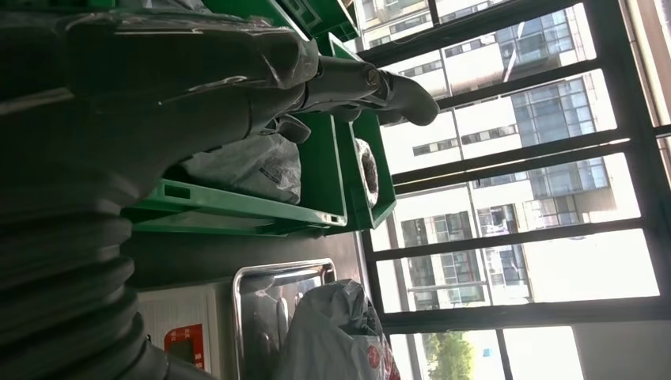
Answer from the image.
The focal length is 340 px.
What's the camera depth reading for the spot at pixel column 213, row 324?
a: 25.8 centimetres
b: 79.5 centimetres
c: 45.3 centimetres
a
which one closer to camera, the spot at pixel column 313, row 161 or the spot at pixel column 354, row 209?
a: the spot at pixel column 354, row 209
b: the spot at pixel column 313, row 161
b
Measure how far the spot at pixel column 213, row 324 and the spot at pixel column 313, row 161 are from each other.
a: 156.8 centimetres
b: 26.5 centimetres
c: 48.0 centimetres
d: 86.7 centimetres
b
